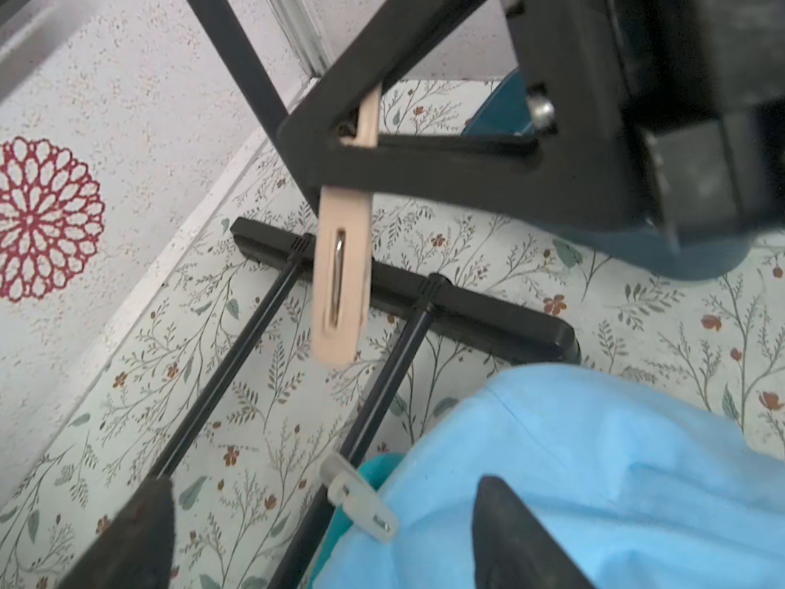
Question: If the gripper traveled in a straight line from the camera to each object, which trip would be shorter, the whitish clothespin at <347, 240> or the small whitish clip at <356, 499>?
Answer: the whitish clothespin

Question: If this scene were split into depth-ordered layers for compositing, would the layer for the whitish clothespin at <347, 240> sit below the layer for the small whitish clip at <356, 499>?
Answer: no

